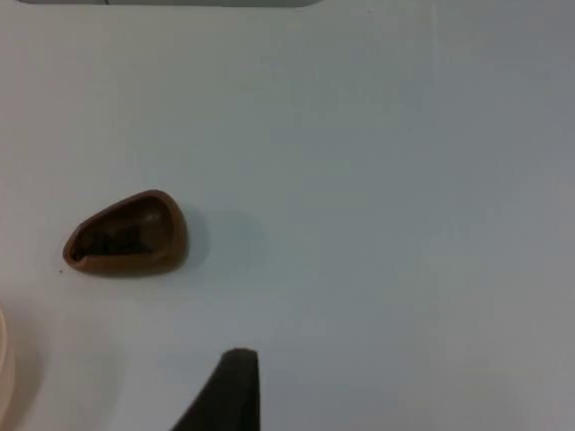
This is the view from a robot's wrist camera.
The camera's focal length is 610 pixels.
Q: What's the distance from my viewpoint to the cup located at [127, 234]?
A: Approx. 49.4 cm
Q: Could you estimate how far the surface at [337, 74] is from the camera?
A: Approx. 63.6 cm
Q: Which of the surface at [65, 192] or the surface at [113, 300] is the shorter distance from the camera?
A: The surface at [113, 300]
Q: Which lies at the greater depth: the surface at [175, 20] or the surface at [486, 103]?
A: The surface at [175, 20]
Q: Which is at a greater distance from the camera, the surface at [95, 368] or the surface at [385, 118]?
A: The surface at [385, 118]
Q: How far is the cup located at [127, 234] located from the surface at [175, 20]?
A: Approx. 32.7 cm
